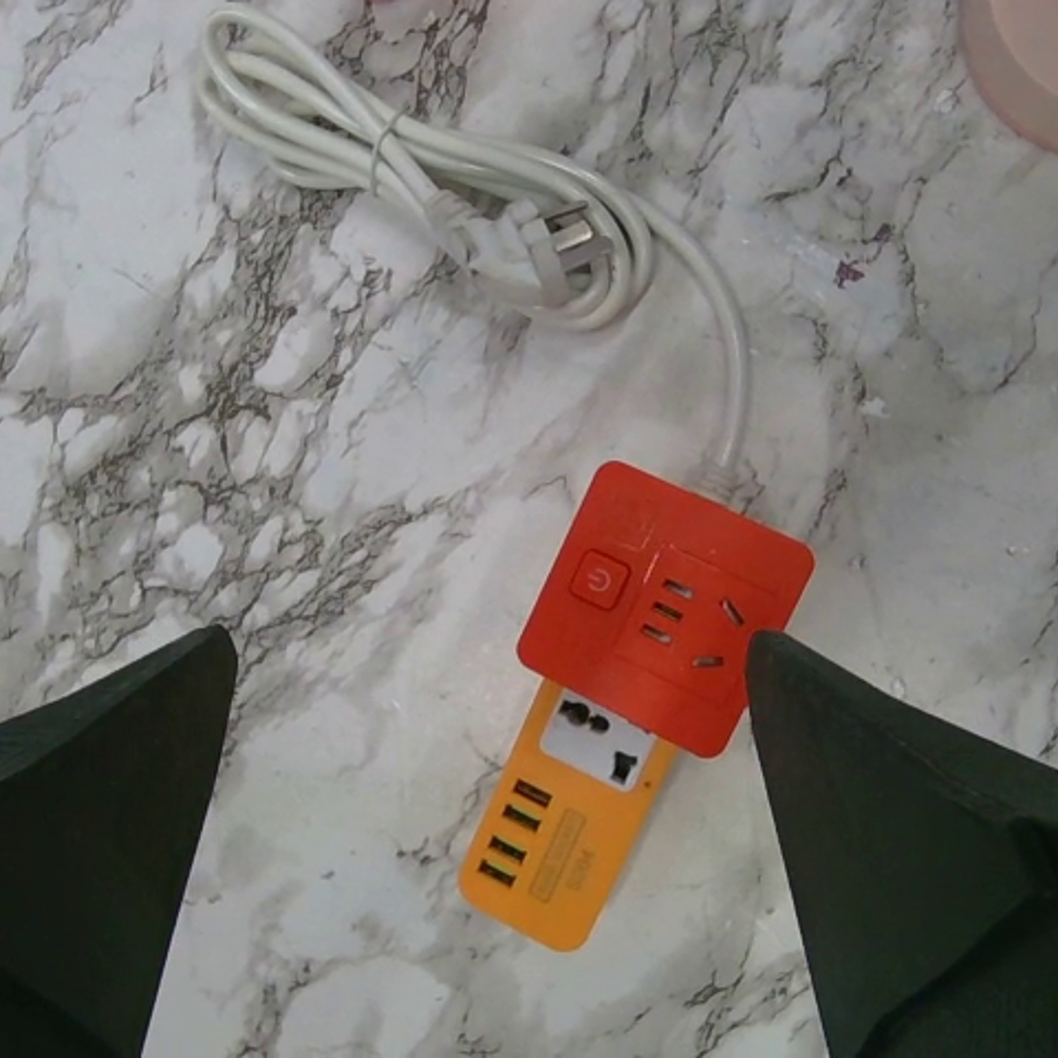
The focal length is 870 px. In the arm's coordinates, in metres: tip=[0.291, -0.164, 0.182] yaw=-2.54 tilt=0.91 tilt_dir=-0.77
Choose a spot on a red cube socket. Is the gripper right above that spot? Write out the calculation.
Red cube socket: pixel (664, 583)
Where the gripper would land: (575, 616)
Gap right in the image ≈ 0.022 m
Gap up in the image ≈ 0.009 m
Image right, in the arm's axes = (cos(yaw), sin(yaw)) = (cos(-2.54), sin(-2.54)) = (-0.824, -0.566)
Image up, in the arm's axes = (-sin(yaw), cos(yaw)) = (0.566, -0.824)
Move = gap right * image right + gap up * image up = 0.022 * (-0.824, -0.566) + 0.009 * (0.566, -0.824) = (-0.013, -0.020) m
New position = tip + move = (0.291, -0.164) + (-0.013, -0.020) = (0.278, -0.184) m
Length of the move = sqrt((-0.013)^2 + (-0.020)^2) = 0.024 m
Lined up (within 0.02 m)? 0.024 >= 0.02, so no
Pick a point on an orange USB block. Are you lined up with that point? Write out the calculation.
Orange USB block: pixel (580, 781)
Where the gripper would land: (575, 616)
Gap right in the image ≈ -0.011 m
Gap up in the image ≈ -0.059 m
Image right, in the arm's axes = (cos(yaw), sin(yaw)) = (cos(-2.54), sin(-2.54)) = (-0.824, -0.566)
Image up, in the arm's axes = (-sin(yaw), cos(yaw)) = (0.566, -0.824)
Move = gap right * image right + gap up * image up = -0.011 * (-0.824, -0.566) + (-0.059) * (0.566, -0.824) = (-0.024, 0.055) m
New position = tip + move = (0.291, -0.164) + (-0.024, 0.055) = (0.267, -0.109) m
Length of the move = sqrt((-0.024)^2 + 0.055^2) = 0.060 m
Lined up (within 0.02 m)? 0.060 >= 0.02, so no
